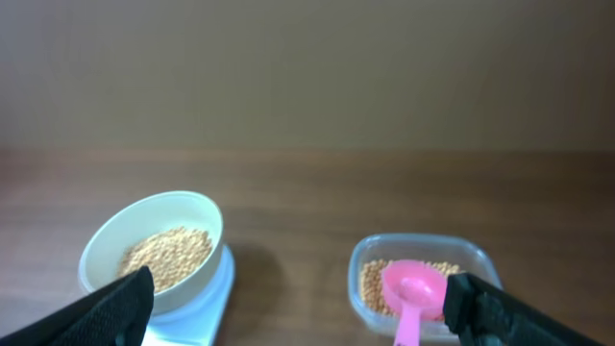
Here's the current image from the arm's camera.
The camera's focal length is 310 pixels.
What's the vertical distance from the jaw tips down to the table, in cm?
approx. 30.3 cm
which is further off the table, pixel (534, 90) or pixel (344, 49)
pixel (344, 49)
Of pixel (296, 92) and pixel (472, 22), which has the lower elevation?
pixel (296, 92)
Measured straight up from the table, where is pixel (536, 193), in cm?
approx. 0.0 cm
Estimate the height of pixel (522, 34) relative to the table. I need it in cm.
approx. 22.5 cm
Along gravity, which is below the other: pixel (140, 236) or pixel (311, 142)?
pixel (311, 142)
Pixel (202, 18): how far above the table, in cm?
approx. 27.6 cm
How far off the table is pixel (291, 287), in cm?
approx. 0.0 cm
